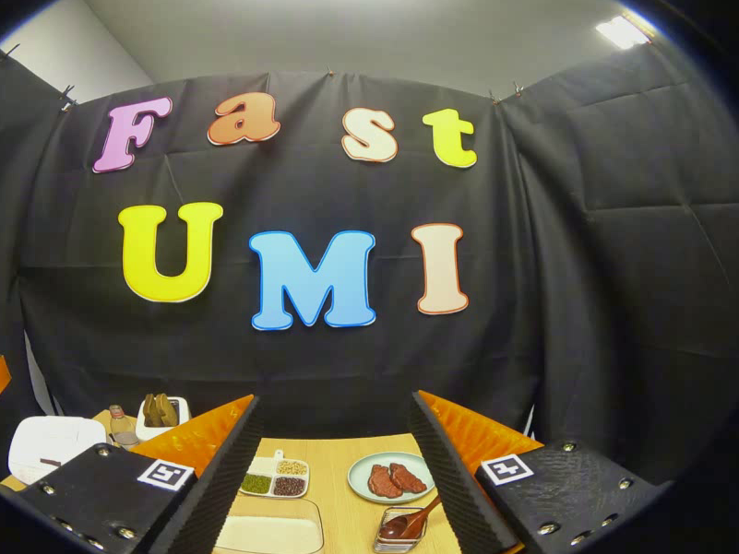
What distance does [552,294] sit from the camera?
820 mm

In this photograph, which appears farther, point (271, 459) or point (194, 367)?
point (194, 367)

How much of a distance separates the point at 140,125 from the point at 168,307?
2.491 feet

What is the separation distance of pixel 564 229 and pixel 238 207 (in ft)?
3.356

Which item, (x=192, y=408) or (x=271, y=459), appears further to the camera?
(x=192, y=408)

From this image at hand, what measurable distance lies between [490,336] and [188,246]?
0.968 metres

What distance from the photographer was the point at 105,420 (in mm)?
545

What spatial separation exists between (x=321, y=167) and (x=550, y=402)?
42.19 inches

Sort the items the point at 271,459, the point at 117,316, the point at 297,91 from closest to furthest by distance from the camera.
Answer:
the point at 271,459 → the point at 117,316 → the point at 297,91

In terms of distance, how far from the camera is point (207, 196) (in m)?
0.746

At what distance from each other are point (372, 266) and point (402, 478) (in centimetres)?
64.5

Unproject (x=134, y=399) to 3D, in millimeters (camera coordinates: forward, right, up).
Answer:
(659, -733, -456)

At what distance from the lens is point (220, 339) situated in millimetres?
753

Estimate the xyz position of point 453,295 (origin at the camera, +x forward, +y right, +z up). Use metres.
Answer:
(0.904, 0.262, -0.064)

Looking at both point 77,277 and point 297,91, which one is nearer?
point 77,277

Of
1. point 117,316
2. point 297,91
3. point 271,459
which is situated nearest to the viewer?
point 271,459

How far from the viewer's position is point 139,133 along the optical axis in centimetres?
70.0

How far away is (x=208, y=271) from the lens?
0.734 metres

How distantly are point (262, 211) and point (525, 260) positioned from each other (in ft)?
2.860

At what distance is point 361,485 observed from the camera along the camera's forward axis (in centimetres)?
49.7

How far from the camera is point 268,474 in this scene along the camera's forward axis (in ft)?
1.653

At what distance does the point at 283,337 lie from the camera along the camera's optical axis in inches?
31.47

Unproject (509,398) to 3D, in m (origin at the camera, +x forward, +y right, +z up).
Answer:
(0.847, 0.480, -0.453)
